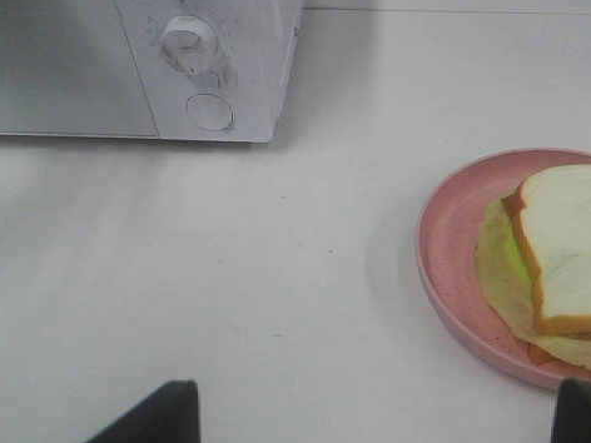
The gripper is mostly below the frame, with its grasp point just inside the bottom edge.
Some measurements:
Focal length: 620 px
tool tip to the salmon-pink round plate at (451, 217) = 36.1 cm
depth at the sandwich = 38.9 cm
